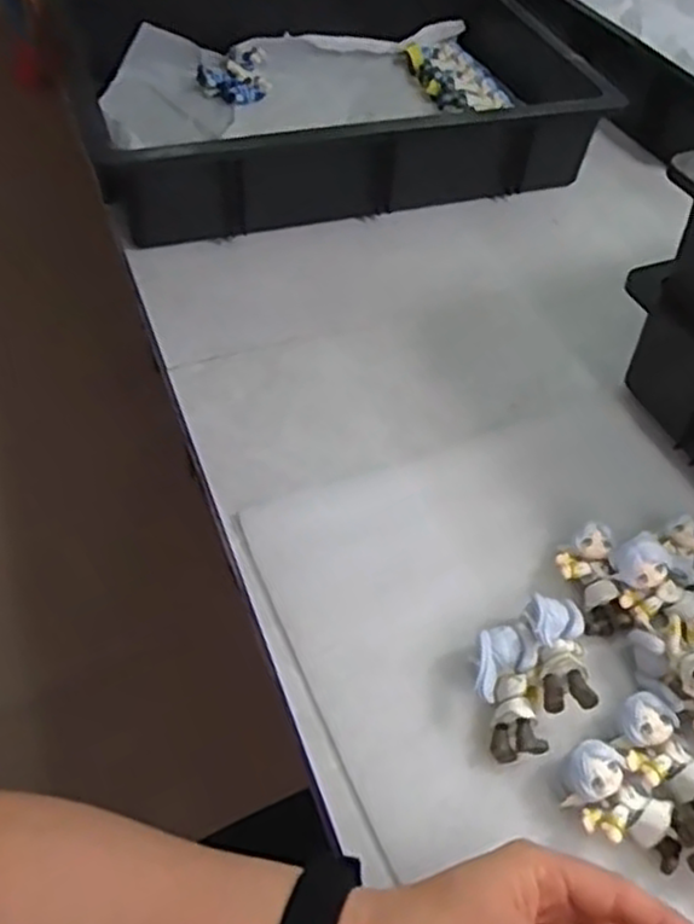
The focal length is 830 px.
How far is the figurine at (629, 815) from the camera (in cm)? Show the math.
Opposite edges: (565, 759), (677, 866)
True span ≈ 7.1 cm
Apparent span = √((677 - 565)² + (866 - 759)²) = 155 px
Distance = focal length × true span / apparent span = 830 × 7.1 / 155 = 38.0 cm
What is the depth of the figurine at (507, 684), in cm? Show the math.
Opposite edges: (501, 624), (515, 761)
True span ≈ 6.9 cm
Apparent span = √((515 - 501)² + (761 - 624)²) = 138 px
Distance = focal length × true span / apparent span = 830 × 6.9 / 138 = 41.5 cm
